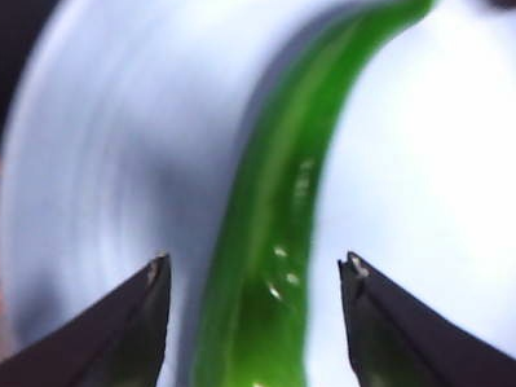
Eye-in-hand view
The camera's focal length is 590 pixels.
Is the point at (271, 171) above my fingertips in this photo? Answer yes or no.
Yes.
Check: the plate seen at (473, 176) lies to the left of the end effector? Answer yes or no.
no
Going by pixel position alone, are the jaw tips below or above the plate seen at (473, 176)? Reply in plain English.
In the photo, the jaw tips are below the plate seen at (473, 176).
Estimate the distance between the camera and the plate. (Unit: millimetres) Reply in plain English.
By my estimate, the plate is 226 mm from the camera.
